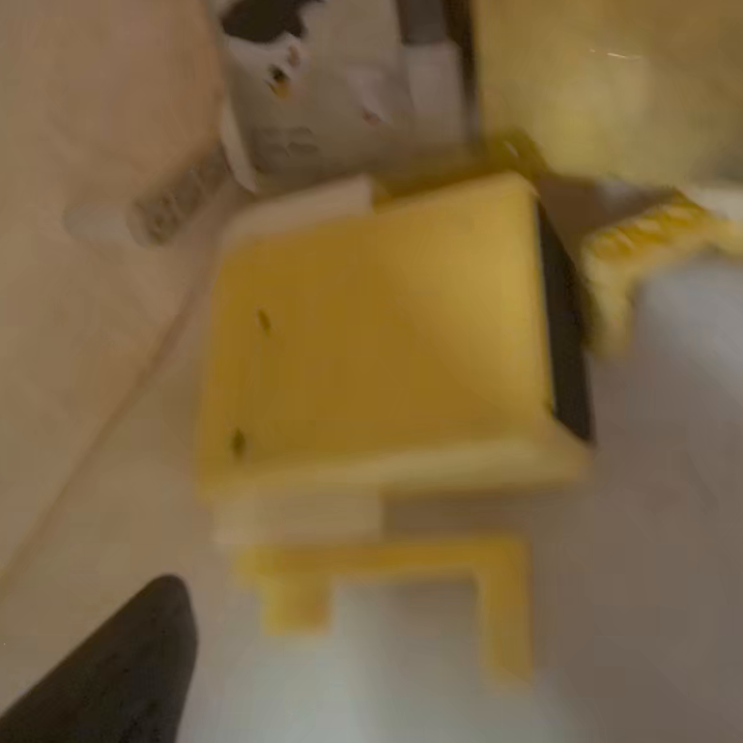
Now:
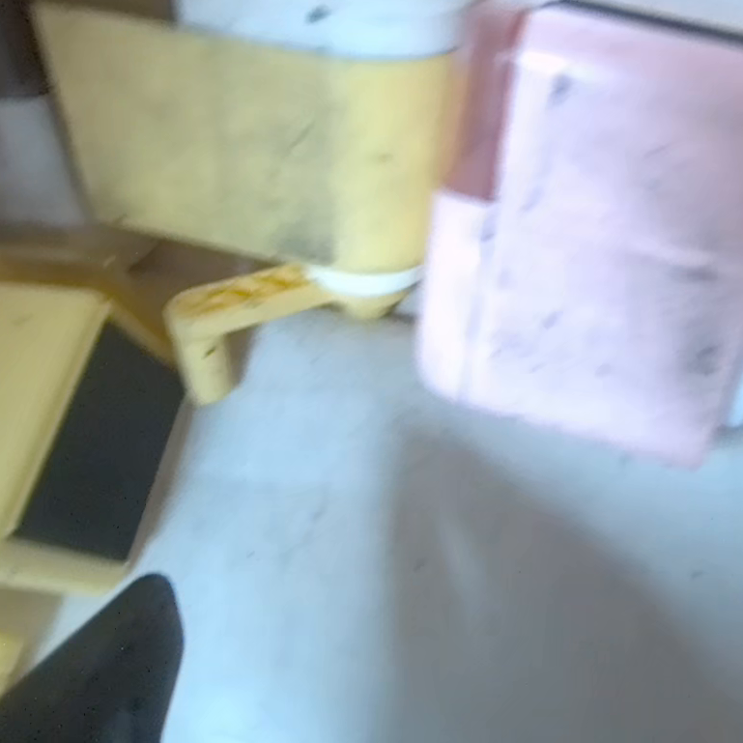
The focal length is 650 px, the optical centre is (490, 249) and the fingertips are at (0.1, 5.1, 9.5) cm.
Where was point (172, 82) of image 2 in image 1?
out of view
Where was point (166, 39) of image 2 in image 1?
out of view
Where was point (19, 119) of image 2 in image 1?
[428, 64]
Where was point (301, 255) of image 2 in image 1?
[725, 181]
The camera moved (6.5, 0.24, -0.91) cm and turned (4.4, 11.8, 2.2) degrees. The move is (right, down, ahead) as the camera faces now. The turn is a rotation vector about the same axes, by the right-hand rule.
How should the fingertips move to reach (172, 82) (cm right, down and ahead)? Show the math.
Same point in image 1: out of view, so can't triangulate
Estimated depth: about 13.2 cm
Right of the camera: about -6.5 cm
Down from the camera: about -3.2 cm
From the fingertips = (right, down, depth) - fingertips = (-6.5, -3.2, 13.2) - (0.1, 5.1, 9.5) = (-6.6, -8.3, 3.7) cm
Between the fingers? no
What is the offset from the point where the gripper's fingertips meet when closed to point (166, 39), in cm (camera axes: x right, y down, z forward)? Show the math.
Same point in image 1: out of view, so can't triangulate
Estimated depth: about 12.8 cm
Right of the camera: about -6.4 cm
Down from the camera: about -3.9 cm
From the fingertips = (right, down, depth) - fingertips = (-6.4, -3.9, 12.8) - (0.1, 5.1, 9.5) = (-6.5, -9.0, 3.3) cm
Between the fingers? no
